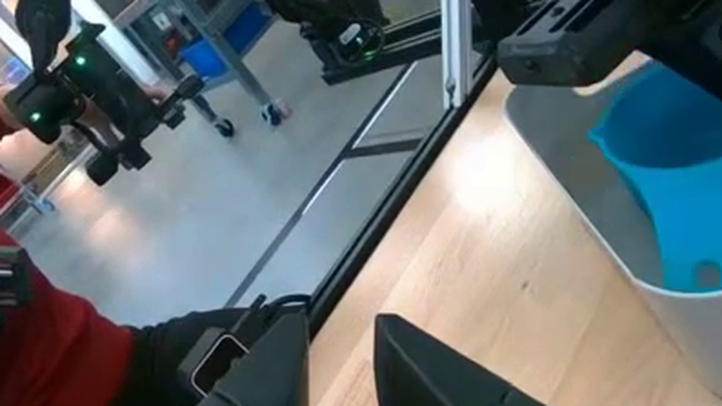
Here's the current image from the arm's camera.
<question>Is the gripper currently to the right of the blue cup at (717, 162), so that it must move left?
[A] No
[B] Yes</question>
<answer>[A] No</answer>
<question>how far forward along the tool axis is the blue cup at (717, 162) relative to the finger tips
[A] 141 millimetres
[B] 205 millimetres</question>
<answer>[A] 141 millimetres</answer>
